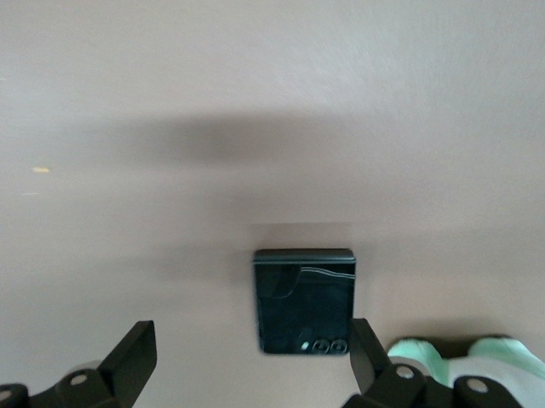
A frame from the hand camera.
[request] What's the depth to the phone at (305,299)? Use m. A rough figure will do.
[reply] 0.23
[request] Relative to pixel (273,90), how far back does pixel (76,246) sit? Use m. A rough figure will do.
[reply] 0.04
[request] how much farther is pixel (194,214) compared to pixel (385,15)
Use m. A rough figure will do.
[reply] 0.04
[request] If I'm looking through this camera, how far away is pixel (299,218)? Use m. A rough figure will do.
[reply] 0.23
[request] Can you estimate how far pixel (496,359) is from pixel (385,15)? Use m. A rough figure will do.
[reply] 0.24
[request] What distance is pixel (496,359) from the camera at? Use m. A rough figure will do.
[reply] 0.22
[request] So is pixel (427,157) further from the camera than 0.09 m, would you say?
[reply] Yes
